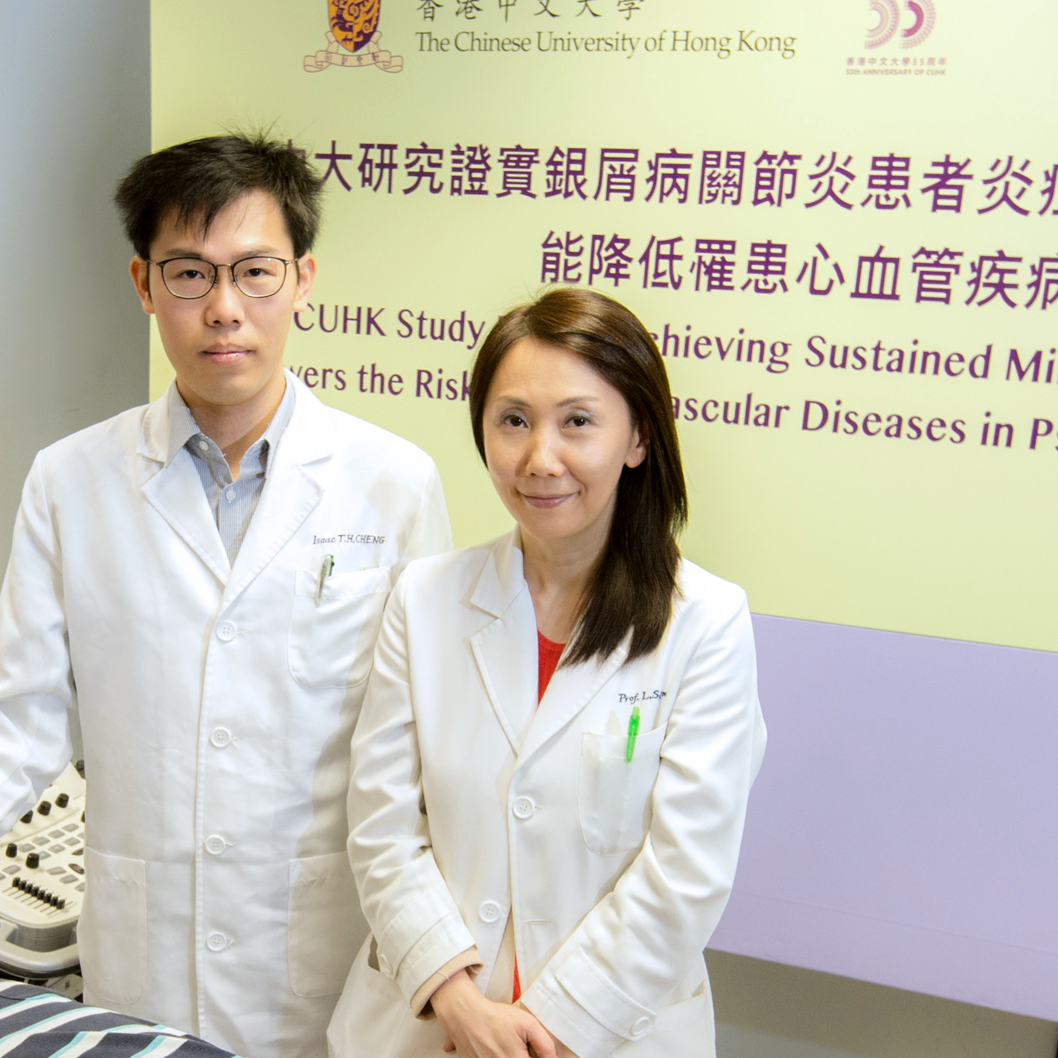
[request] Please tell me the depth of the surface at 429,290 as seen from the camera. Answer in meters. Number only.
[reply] 2.268
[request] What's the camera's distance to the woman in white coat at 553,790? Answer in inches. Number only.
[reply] 68.7
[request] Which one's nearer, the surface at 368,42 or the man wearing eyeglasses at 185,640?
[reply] man wearing eyeglasses at 185,640
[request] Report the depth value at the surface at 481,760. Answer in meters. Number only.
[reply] 1.764
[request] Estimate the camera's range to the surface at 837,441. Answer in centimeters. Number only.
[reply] 209.1
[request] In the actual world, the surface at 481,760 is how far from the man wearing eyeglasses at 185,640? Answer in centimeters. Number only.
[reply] 32.0
